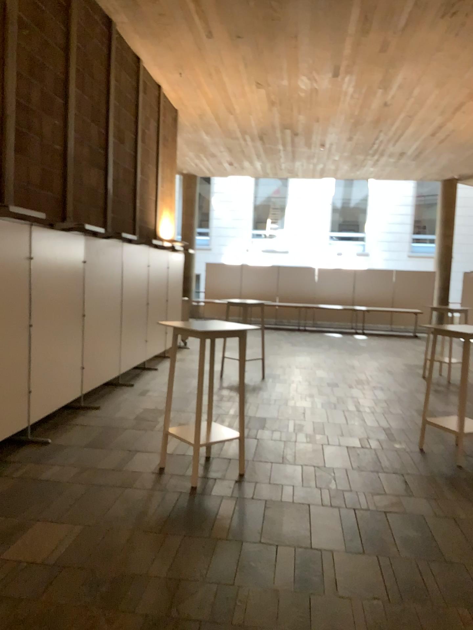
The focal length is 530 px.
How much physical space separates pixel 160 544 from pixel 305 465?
5.65 ft

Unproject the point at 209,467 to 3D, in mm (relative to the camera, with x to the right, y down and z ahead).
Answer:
(-208, 1273, 4223)

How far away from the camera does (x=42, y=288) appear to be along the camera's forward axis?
190 inches

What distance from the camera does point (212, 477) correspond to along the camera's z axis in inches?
160

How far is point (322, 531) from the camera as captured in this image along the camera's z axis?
3.31 m

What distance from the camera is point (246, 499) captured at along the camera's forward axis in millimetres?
3727

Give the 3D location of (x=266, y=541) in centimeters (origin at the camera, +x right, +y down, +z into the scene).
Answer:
(18, 139, 315)

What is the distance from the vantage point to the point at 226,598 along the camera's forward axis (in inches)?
102

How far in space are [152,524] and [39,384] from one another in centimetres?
214

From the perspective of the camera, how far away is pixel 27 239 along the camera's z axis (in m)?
4.60

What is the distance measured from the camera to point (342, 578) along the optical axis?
9.20 feet

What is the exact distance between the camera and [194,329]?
13.2 feet

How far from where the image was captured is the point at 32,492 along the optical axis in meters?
3.64

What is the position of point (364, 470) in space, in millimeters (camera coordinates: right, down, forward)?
(1072, 1347, 4402)

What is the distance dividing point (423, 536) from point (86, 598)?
2060mm

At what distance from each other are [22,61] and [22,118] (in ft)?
1.61

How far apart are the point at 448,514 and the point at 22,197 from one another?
14.1 ft
